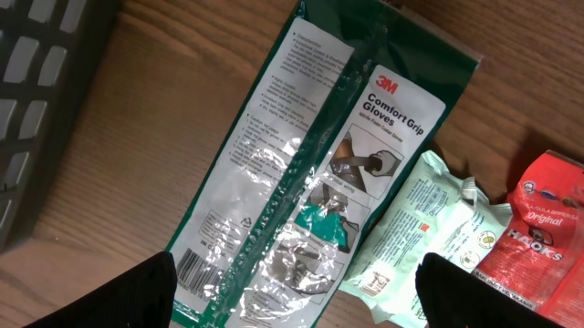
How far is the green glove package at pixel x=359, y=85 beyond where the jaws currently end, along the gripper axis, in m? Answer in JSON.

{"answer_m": 0.144}

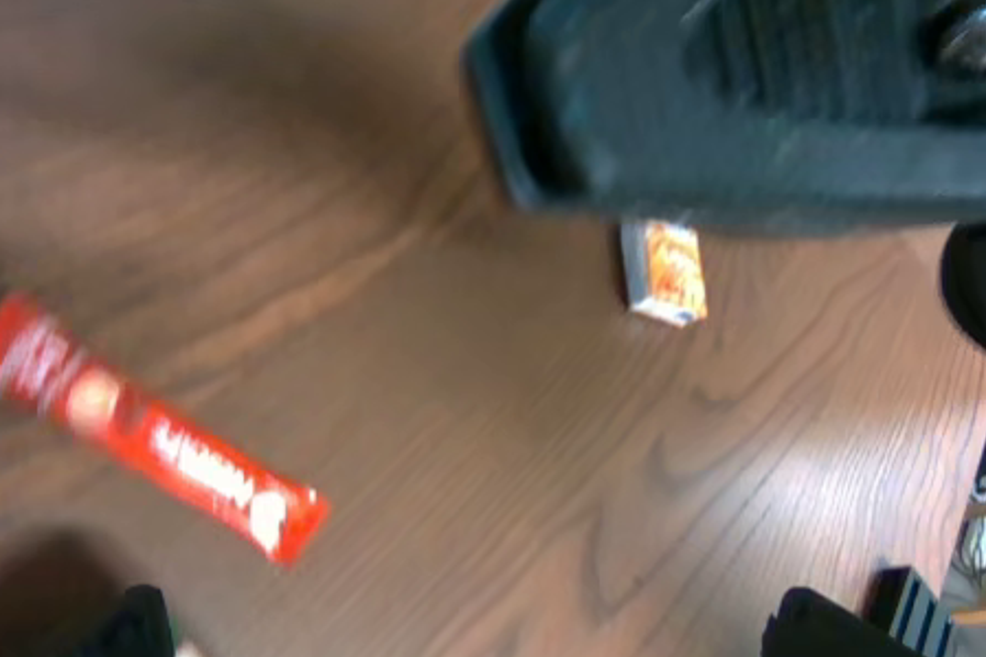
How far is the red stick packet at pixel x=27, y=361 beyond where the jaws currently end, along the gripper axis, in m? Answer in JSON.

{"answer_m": 0.187}

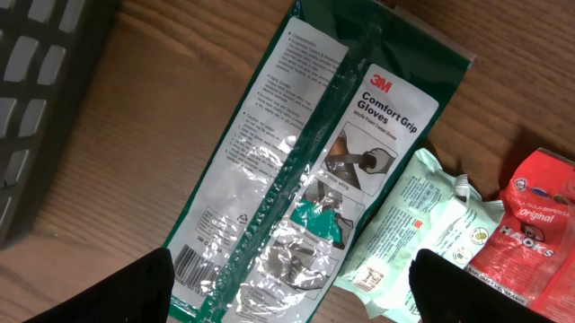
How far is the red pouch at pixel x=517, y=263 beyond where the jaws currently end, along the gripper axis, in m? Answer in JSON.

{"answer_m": 0.084}

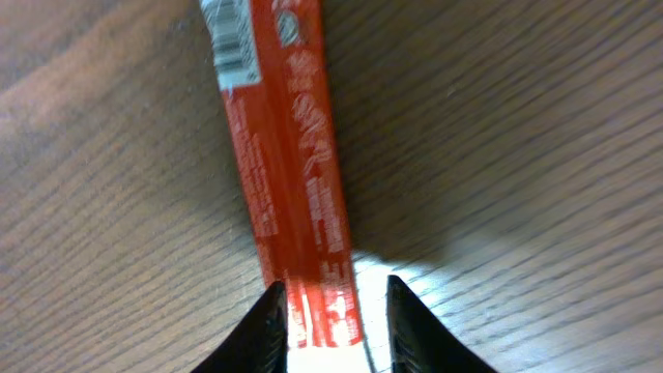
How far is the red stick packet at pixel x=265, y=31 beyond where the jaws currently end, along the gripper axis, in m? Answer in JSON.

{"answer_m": 0.022}

